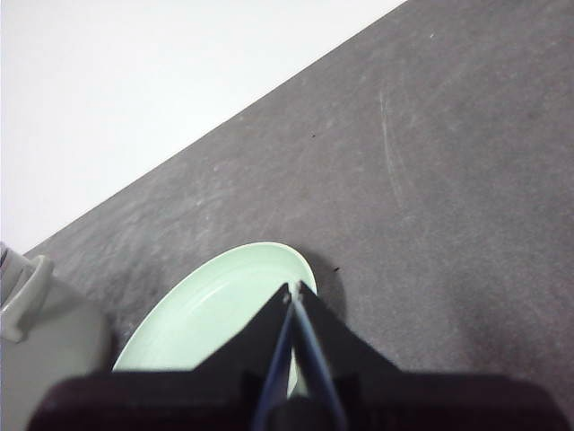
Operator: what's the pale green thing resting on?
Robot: the pale green plate is resting on a dark grey surface.
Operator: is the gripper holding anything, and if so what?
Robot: nothing that can be seen
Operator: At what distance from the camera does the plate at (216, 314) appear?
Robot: 34.8 centimeters
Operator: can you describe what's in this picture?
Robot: a dark gripper is over a pale green plate on a dark grey surface, with part of a grey container with a handle at the left and a white area behind.
